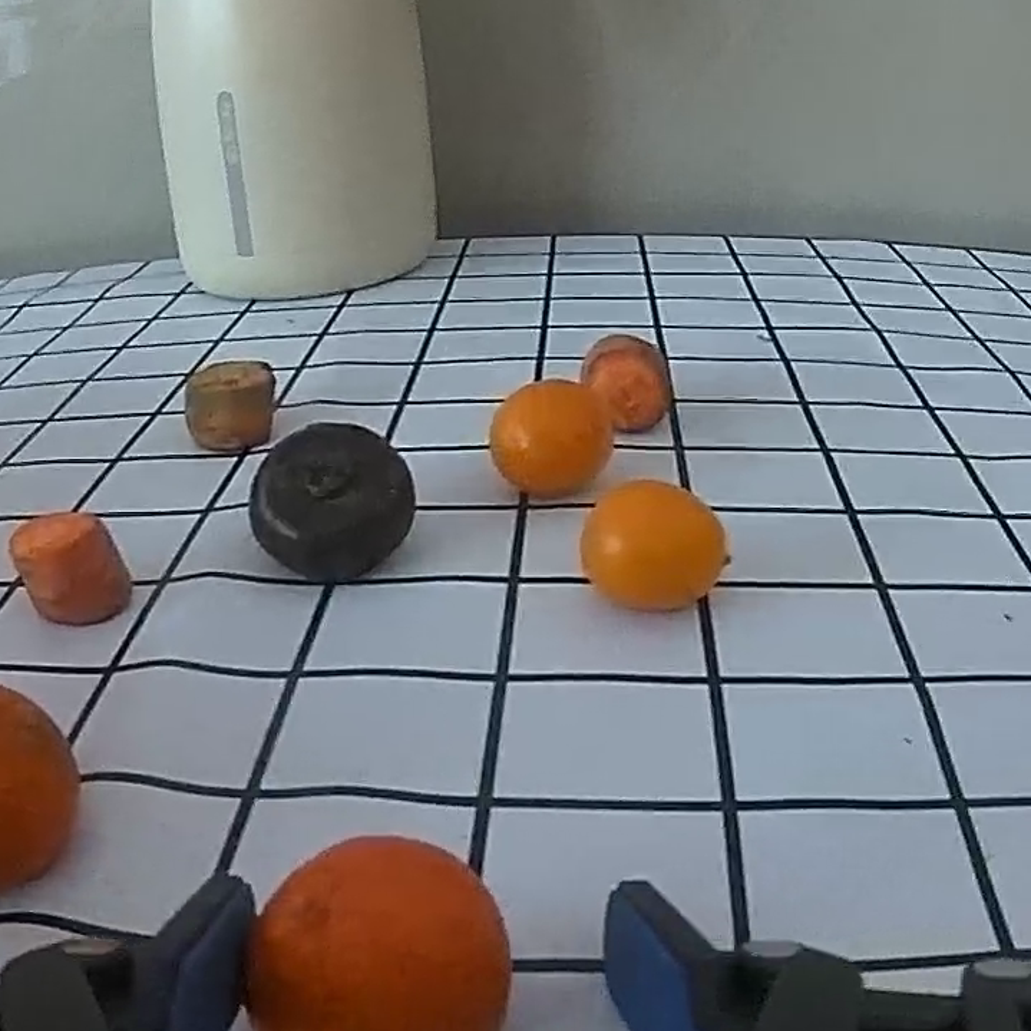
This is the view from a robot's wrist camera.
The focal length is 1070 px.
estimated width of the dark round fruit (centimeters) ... 4.1
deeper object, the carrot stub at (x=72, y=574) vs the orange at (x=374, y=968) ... carrot stub
